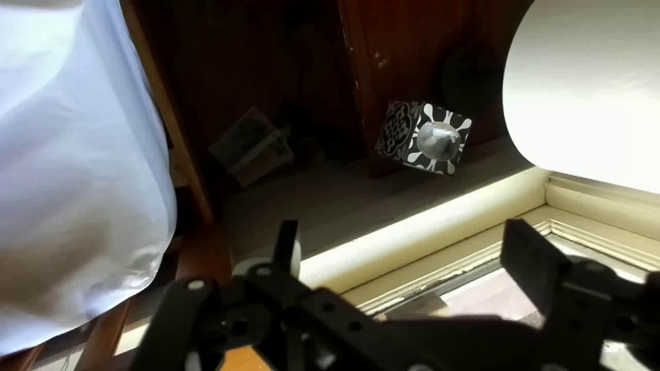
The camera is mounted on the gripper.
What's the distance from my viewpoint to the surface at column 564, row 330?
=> Around 8.3 centimetres
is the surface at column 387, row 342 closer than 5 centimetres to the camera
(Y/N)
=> N
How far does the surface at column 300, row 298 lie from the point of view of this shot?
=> Around 9.7 centimetres
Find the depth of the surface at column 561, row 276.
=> Around 12.2 centimetres
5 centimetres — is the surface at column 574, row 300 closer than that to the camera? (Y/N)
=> N
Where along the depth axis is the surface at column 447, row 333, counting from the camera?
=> Around 9.2 centimetres
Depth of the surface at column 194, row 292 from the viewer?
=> Around 10.4 centimetres
